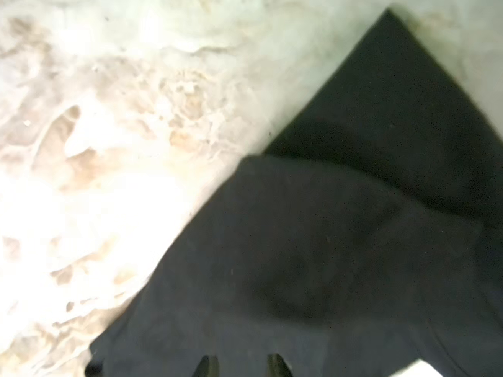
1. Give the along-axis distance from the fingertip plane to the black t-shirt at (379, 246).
Roughly 0.031 metres.
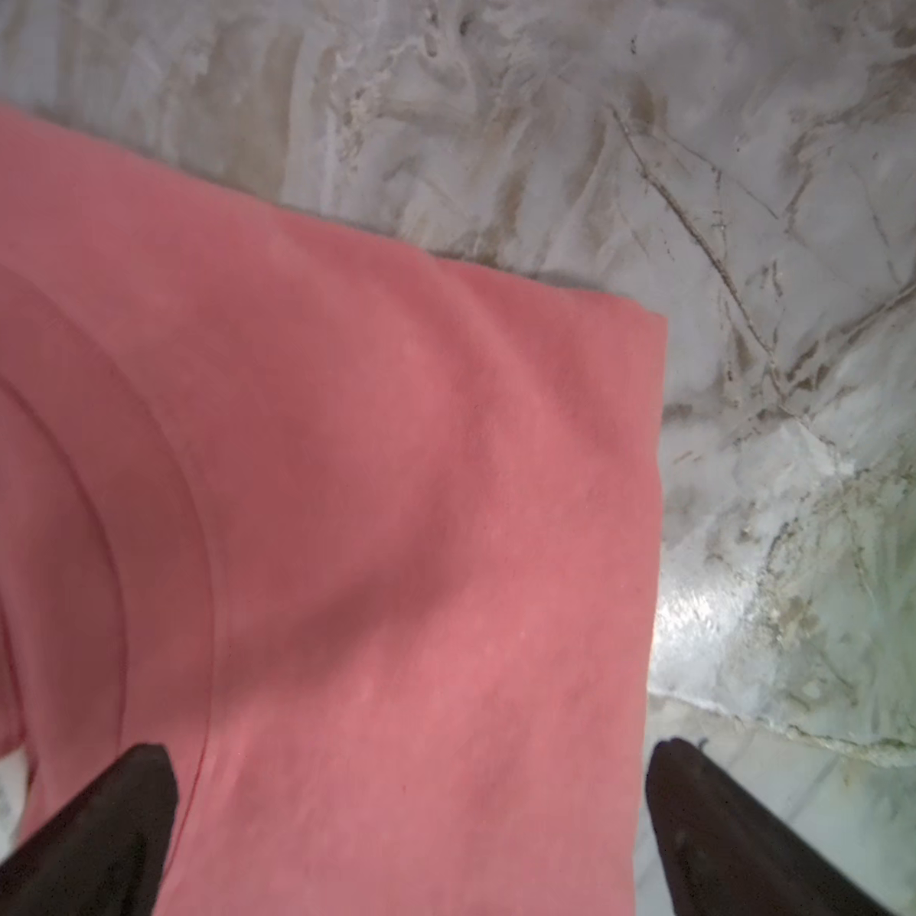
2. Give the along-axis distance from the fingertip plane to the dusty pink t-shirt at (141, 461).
Roughly 0.050 metres.
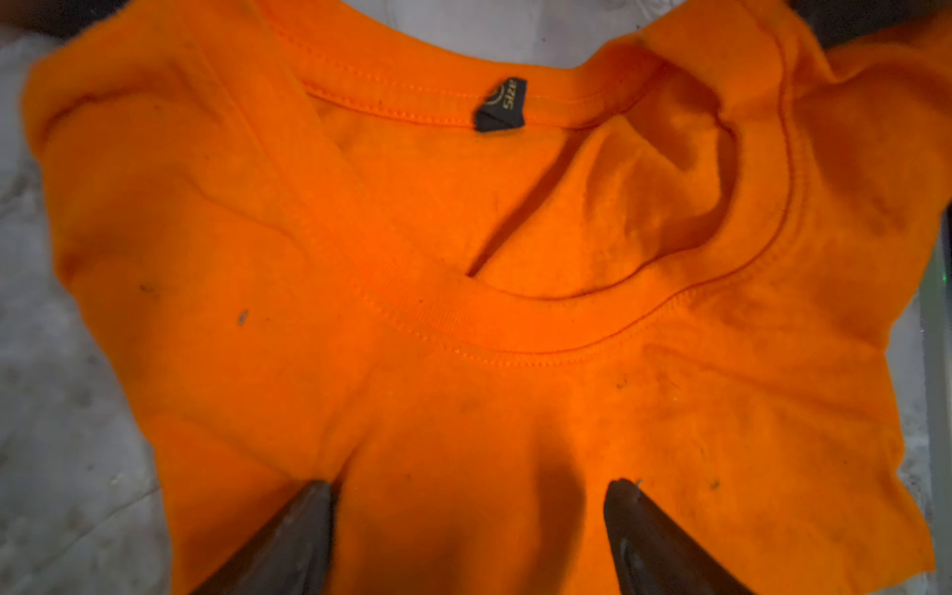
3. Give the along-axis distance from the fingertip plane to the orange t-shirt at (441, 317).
Roughly 0.024 metres.
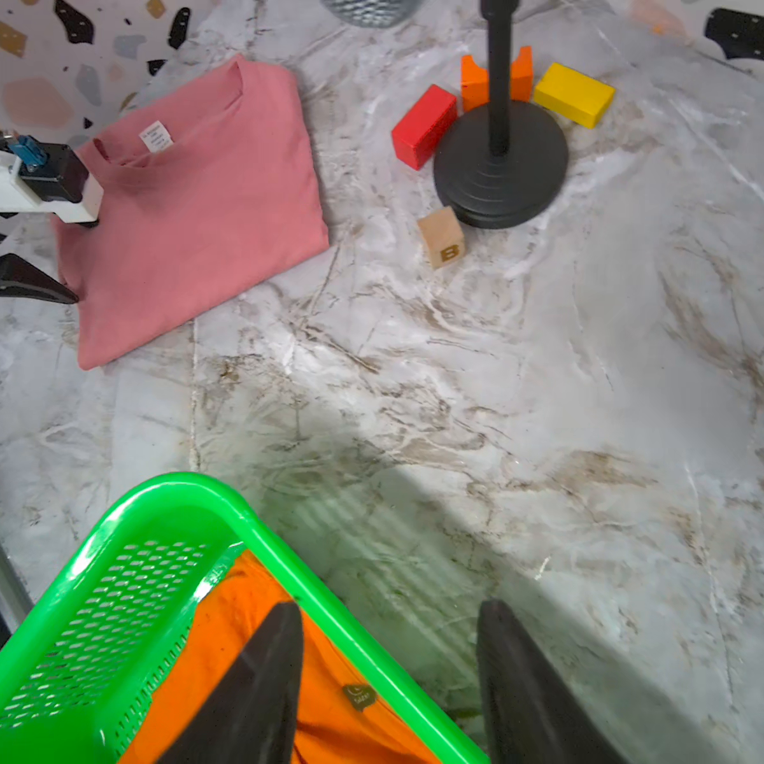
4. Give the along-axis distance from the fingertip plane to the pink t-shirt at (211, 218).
Roughly 0.368 metres.
